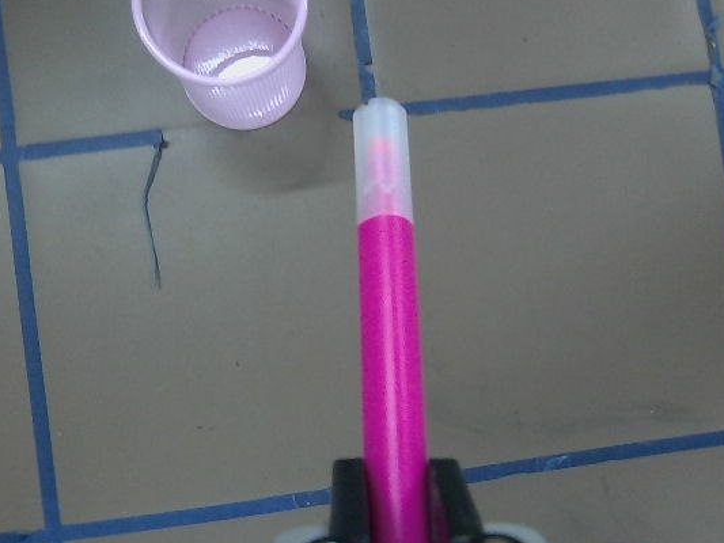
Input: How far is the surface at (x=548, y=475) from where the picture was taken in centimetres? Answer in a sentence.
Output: Along the camera's viewing axis, the surface at (x=548, y=475) is 42.1 cm out.
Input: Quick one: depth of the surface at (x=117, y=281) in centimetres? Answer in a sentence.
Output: By my estimate, the surface at (x=117, y=281) is 40.9 cm from the camera.
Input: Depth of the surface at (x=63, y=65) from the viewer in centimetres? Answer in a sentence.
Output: The estimated depth of the surface at (x=63, y=65) from the camera is 41.2 cm.
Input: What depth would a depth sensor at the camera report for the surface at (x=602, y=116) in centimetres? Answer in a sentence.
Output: The distance between the camera and the surface at (x=602, y=116) comes out to 43.1 cm.
